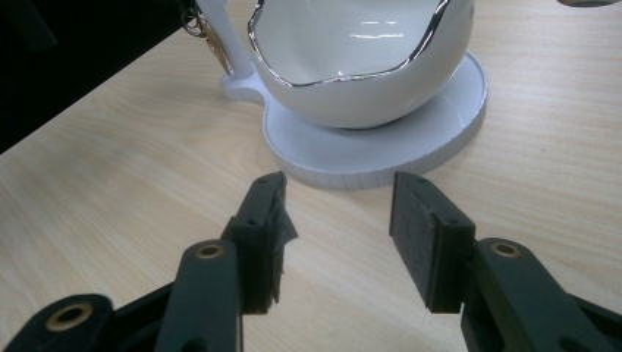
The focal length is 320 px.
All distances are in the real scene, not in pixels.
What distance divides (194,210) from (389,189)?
0.464 feet

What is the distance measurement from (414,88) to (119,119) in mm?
354

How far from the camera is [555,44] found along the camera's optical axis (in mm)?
233

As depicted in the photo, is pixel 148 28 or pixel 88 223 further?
pixel 148 28

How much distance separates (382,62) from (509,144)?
97 millimetres

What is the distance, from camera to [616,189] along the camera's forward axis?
15.4 cm

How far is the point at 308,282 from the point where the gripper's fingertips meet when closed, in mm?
79

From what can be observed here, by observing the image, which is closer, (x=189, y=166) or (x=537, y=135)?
(x=537, y=135)

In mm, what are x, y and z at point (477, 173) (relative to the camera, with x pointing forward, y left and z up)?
(183, -96, 1)

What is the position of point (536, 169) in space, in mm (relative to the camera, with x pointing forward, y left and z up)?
(174, -124, 3)

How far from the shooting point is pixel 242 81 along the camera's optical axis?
0.315 m

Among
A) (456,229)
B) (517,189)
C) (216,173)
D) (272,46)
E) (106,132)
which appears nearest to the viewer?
(456,229)

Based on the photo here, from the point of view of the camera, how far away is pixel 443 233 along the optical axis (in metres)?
0.071

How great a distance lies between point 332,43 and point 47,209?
30.1cm

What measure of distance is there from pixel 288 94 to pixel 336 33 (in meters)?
0.086

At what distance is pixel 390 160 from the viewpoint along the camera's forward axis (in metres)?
0.191

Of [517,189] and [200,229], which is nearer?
[517,189]

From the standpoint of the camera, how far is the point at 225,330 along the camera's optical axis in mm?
50

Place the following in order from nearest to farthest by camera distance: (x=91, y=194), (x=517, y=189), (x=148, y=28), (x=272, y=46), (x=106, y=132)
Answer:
1. (x=517, y=189)
2. (x=272, y=46)
3. (x=91, y=194)
4. (x=106, y=132)
5. (x=148, y=28)

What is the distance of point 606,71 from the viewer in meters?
0.203

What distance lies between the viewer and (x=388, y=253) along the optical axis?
0.554 ft

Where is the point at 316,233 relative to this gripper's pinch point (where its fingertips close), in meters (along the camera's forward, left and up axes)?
(0.078, 0.005, -0.028)

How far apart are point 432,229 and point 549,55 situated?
233 millimetres

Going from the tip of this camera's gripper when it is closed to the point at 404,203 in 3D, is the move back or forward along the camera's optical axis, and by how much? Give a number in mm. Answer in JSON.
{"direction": "back", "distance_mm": 19}

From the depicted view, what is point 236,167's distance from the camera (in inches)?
9.95

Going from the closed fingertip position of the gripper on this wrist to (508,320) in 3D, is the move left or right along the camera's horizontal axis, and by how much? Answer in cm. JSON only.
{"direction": "right", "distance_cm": 2.5}

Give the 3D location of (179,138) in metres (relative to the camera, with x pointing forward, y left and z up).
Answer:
(0.309, 0.127, 0.036)
